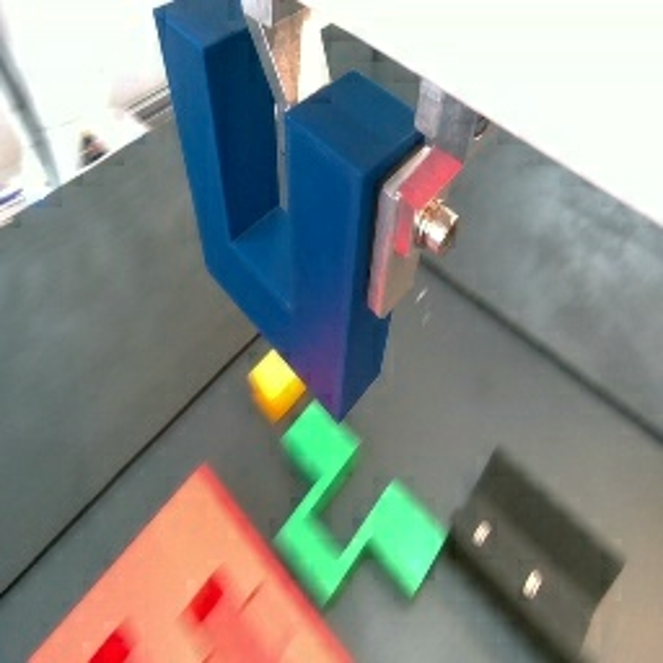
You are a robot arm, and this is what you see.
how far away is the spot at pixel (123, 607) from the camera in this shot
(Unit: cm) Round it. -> Roughly 31 cm from the viewpoint.
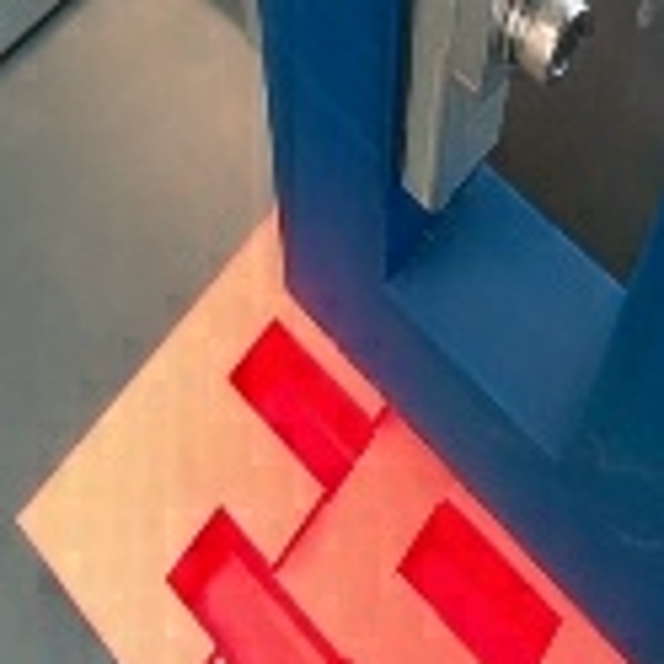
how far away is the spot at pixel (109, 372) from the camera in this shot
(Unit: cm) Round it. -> Roughly 45 cm from the viewpoint.
